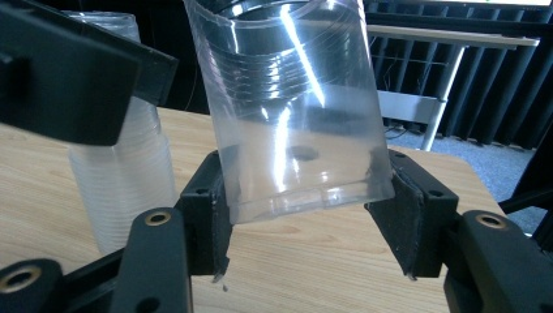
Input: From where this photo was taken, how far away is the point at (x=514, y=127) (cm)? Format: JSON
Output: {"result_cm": 189.1}
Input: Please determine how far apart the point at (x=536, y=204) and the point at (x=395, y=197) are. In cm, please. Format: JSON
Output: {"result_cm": 139.5}
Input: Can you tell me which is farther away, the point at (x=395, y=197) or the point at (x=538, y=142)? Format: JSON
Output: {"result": "point at (x=538, y=142)"}
